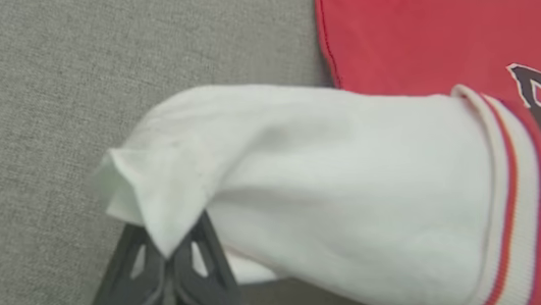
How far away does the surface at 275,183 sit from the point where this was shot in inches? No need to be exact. 4
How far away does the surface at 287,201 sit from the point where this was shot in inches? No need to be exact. 4
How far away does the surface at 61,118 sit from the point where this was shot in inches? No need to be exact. 7
